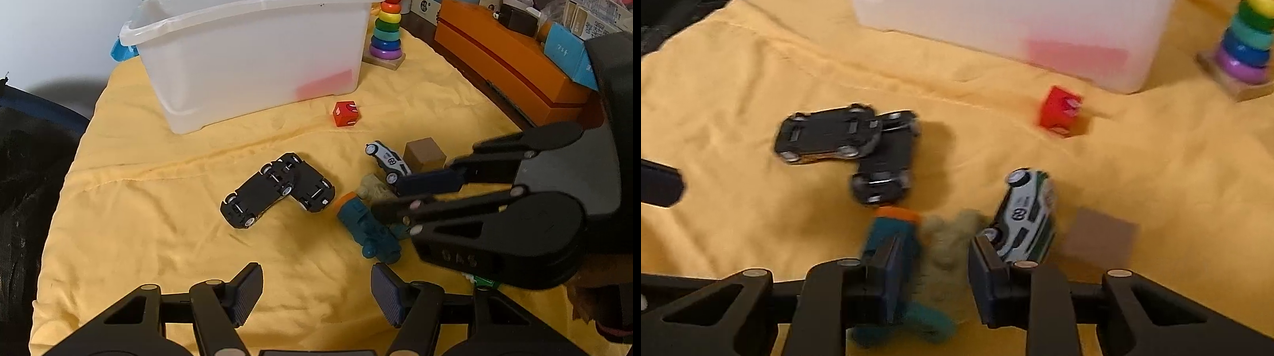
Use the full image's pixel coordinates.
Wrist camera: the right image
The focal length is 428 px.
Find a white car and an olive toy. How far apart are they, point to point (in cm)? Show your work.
White car: pixel (1025, 213), depth ~ 18.6 cm
Olive toy: pixel (948, 256), depth ~ 17.7 cm
Difference in the image plane ~ 3.8 cm
Depth difference = 18.6 - 17.7 = 0.9 cm
Total distance = sqrt(difference in the image plane**2 + depth difference**2) = sqrt(3.8**2 + 0.9**2) = 3.9 cm
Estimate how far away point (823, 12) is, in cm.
36.4
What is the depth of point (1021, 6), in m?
0.273
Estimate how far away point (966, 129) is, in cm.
25.9
